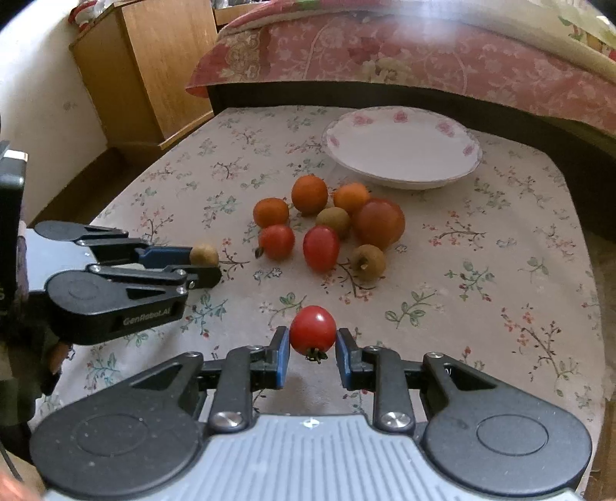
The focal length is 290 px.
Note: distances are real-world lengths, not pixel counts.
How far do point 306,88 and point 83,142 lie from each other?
41.00 inches

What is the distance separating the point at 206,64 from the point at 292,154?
12.11 inches

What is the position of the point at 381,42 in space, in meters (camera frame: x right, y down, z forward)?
(0.103, -0.328, 0.315)

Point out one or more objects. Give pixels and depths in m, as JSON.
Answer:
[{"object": "wooden cabinet", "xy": [154, 66], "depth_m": 0.604}, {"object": "red cherry tomato", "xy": [313, 330], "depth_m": 0.138}, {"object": "brown fruit", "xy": [204, 254], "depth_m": 0.225}]

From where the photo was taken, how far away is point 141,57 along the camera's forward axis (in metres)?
0.550

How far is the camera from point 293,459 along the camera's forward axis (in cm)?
4.6

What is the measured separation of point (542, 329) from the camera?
0.537 ft

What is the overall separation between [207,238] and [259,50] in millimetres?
372

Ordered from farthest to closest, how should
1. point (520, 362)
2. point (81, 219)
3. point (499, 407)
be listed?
point (81, 219)
point (520, 362)
point (499, 407)

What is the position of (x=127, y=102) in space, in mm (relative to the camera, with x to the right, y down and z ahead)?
(-606, -547, 690)

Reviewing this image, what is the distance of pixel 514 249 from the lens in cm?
21.2

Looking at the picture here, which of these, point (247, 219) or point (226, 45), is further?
point (226, 45)

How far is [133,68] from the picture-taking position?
0.566m

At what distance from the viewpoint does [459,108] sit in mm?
328

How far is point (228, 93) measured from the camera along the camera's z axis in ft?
1.537

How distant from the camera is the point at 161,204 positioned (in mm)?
315

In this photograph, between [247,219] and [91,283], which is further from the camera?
[247,219]

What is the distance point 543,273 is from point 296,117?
1.323 ft
